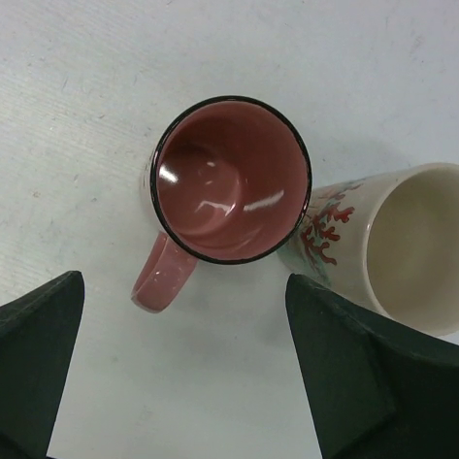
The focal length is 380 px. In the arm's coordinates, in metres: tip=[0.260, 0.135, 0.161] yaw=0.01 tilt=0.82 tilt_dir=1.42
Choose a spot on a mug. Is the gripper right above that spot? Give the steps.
Mug: at (227, 180)
Going straight down, the gripper lands at: (168, 260)
Gap right in the image ≈ 0.060 m
Gap up in the image ≈ 0.050 m
Image right, in the arm's axes = (cos(yaw), sin(yaw)) = (cos(0.01), sin(0.01)) = (1.000, 0.010)
Image up, in the arm's axes = (-sin(yaw), cos(yaw)) = (-0.010, 1.000)
Move = gap right * image right + gap up * image up = 0.060 * (1.000, 0.010) + 0.050 * (-0.010, 1.000) = (0.059, 0.051) m
Goal = tip + move = (0.260, 0.135) + (0.059, 0.051) = (0.319, 0.186) m
Distance to move = sqrt(0.059^2 + 0.051^2) = 0.078 m
Lined up (within 0.02 m)? 0.078 >= 0.02, so no
